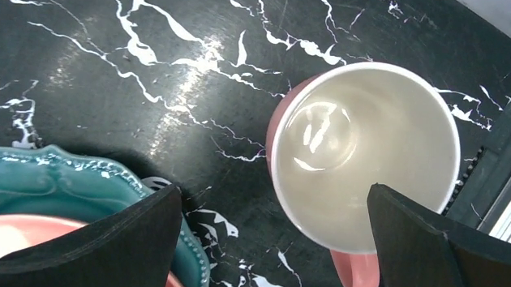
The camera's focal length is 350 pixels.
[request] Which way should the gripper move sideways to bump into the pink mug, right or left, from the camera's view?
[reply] right
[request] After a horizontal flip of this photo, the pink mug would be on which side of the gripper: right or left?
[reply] left
